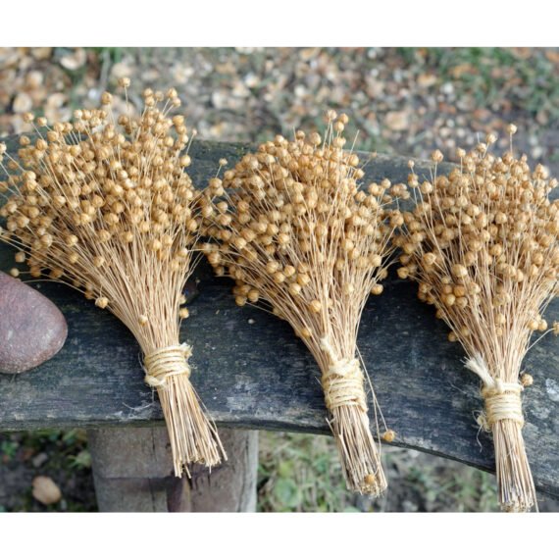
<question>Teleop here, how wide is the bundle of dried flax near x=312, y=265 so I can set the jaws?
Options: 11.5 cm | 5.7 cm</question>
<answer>11.5 cm</answer>
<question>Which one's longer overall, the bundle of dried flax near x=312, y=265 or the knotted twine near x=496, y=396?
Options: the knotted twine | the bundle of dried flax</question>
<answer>the bundle of dried flax</answer>
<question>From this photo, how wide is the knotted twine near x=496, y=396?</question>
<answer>3.3 cm</answer>
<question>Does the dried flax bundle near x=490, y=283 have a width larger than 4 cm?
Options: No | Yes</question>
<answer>Yes</answer>
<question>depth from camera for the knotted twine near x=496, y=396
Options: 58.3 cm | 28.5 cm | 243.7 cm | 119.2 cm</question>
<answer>58.3 cm</answer>
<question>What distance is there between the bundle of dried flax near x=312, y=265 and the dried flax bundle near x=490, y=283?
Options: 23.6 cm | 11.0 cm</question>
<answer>11.0 cm</answer>
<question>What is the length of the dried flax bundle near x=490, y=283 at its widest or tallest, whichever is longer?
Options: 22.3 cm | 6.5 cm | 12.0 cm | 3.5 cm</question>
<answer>22.3 cm</answer>
